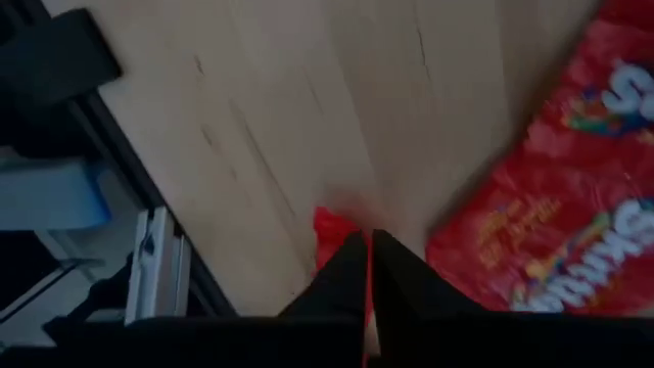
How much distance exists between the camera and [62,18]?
11.3 cm

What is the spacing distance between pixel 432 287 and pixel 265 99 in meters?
0.08

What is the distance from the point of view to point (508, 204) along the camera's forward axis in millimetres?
102

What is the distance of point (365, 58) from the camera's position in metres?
0.10

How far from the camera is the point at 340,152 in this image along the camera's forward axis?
114 mm

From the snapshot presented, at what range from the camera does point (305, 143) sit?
4.59 inches

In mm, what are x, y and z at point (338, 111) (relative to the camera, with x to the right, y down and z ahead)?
(2, -24, 107)

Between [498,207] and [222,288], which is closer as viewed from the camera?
[498,207]

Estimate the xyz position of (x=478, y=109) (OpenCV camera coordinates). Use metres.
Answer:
(0.042, -0.022, 0.095)

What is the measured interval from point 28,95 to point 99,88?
0.098ft

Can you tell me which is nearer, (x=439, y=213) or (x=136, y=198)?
(x=439, y=213)

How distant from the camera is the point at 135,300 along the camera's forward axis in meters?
0.15

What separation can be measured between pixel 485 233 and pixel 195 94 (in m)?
0.11

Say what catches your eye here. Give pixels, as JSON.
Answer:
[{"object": "larger red packet", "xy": [553, 240]}]

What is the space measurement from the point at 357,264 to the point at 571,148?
0.07 meters

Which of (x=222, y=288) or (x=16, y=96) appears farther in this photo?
(x=222, y=288)

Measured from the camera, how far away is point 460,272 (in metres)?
0.12

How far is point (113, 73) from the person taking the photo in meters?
0.12
